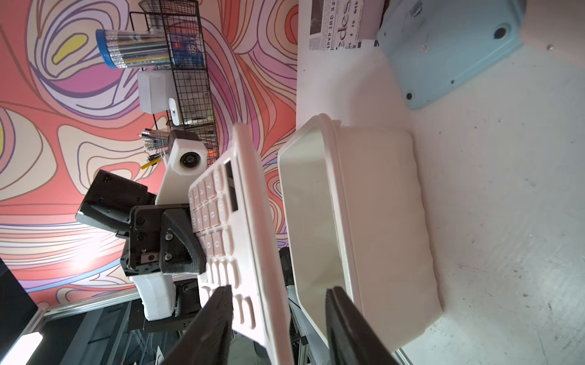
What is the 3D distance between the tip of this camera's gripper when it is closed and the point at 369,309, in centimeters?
18.1

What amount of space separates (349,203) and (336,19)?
1.013 feet

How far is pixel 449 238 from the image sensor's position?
25.4 cm

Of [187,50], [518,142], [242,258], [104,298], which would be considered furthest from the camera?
[104,298]

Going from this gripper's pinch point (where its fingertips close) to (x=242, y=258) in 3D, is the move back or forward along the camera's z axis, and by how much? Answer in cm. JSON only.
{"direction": "forward", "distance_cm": 4.3}

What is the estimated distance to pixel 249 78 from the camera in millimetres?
645

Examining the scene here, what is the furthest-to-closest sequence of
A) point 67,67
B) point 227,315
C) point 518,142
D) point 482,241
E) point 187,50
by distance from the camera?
point 67,67 > point 187,50 > point 482,241 > point 518,142 > point 227,315

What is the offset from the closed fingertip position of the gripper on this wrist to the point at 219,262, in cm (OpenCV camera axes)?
(-5.3, 1.2, 7.5)

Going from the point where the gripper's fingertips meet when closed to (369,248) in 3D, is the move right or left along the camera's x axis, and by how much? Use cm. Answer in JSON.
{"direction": "right", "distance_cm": 9.8}

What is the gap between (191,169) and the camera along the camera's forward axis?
0.242 metres

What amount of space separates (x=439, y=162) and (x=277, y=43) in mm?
574

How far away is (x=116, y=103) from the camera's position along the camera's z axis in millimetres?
562

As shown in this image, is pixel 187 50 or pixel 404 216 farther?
pixel 187 50

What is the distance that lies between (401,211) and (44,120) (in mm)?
834

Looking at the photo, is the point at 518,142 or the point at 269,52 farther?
the point at 269,52

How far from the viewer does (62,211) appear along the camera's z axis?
0.618 metres

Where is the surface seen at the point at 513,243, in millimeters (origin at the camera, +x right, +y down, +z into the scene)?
(224, 56, 198)

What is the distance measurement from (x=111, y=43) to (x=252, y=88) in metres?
0.349

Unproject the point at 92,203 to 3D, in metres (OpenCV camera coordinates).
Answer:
(-0.234, 0.024, 0.252)

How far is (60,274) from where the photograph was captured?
2.248 feet

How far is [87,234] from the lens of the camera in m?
0.664

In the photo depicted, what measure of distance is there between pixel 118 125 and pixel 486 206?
792 mm

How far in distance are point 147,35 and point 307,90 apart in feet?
1.288

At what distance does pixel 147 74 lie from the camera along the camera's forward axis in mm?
383

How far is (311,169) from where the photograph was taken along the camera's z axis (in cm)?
41.0

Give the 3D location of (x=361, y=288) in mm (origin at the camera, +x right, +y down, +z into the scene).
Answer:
(87, 109, 224)

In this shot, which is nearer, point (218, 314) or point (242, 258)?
point (218, 314)
